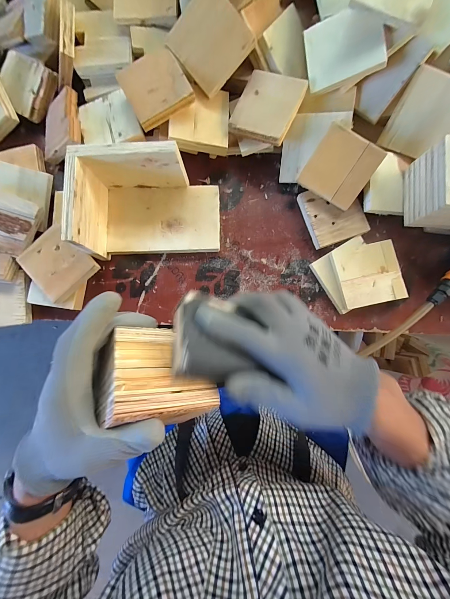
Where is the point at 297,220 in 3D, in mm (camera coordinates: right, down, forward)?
(117, -127, 389)

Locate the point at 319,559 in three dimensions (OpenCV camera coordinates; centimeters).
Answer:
(8.5, 23.4, 21.8)

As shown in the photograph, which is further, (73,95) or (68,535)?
(73,95)

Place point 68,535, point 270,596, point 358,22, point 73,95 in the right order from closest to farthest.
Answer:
point 270,596 < point 68,535 < point 358,22 < point 73,95

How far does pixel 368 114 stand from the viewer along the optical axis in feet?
1.127

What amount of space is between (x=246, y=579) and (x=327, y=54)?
0.603 m

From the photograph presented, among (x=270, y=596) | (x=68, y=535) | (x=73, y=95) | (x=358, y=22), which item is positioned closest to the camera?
(x=270, y=596)

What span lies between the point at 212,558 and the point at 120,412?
0.632 feet

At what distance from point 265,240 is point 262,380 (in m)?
0.244

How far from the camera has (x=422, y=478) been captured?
0.220 metres

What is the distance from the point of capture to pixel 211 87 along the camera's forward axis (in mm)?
345

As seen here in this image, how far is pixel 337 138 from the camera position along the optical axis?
33.2 centimetres

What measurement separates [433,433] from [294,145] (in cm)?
39.1

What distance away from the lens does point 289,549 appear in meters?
0.224

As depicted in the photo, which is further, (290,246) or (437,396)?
(290,246)

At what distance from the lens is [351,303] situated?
14.00 inches

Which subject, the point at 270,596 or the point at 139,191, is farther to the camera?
the point at 139,191

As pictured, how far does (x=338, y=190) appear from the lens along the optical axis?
0.354 metres

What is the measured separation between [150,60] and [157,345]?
39.5cm

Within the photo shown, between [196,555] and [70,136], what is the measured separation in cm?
54.3

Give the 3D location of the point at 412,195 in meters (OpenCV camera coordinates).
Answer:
(0.268, -0.149, 0.346)

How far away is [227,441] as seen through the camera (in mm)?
359

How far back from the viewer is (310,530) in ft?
0.799
